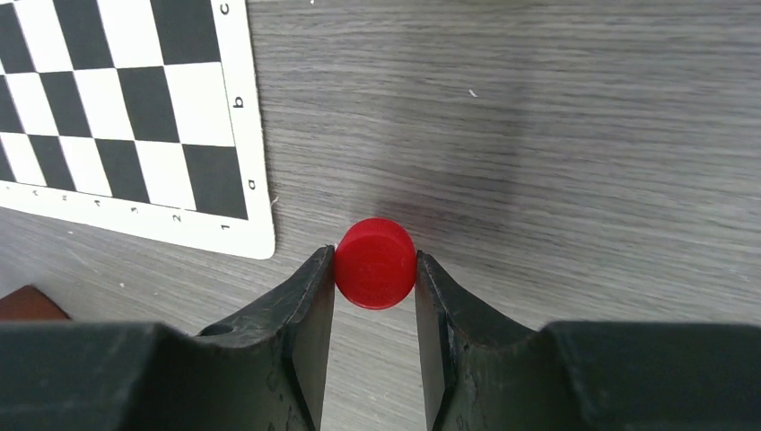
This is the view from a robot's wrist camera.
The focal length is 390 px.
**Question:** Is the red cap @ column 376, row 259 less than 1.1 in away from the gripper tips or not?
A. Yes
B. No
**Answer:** A

